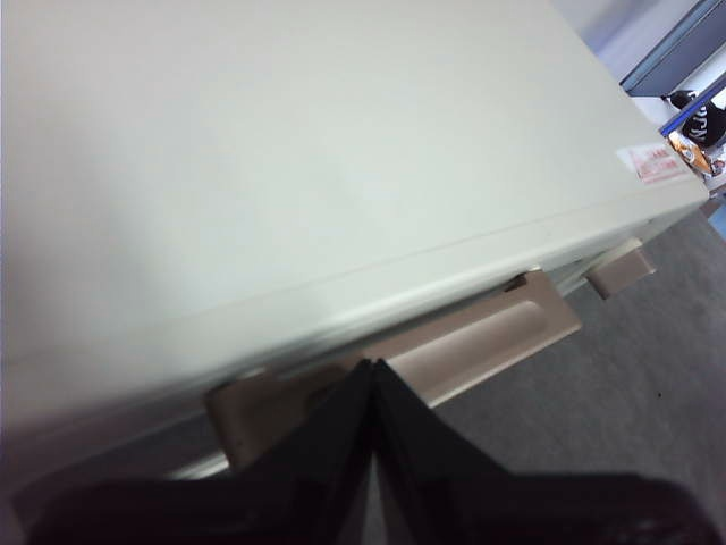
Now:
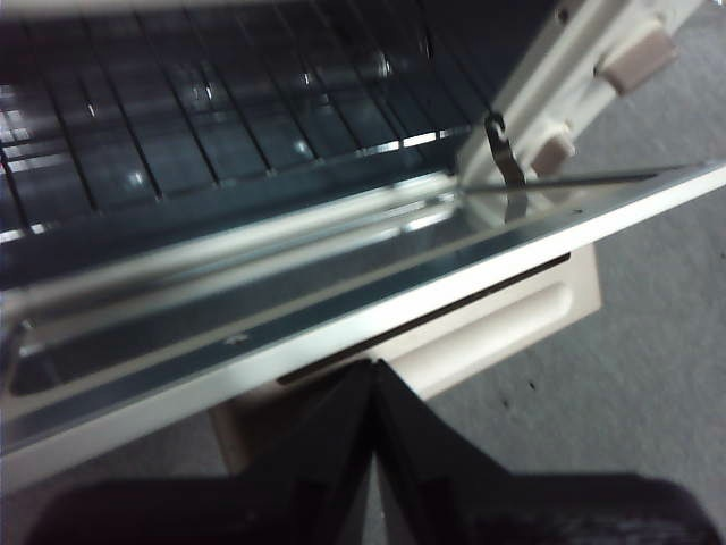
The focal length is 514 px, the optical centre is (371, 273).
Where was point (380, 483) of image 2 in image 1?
on the gripper
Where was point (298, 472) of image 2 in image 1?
on the gripper
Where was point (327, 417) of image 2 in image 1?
on the gripper
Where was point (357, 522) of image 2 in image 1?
on the gripper
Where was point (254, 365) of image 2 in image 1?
moved
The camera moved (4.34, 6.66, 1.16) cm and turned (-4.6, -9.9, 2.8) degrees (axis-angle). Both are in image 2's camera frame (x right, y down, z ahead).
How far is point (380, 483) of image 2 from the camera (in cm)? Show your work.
Match in image 1: it moves with the camera, so can't triangulate
Estimated depth: about 11.7 cm
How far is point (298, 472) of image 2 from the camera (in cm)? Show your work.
Match in image 1: it moves with the camera, so can't triangulate
Estimated depth: about 7.9 cm
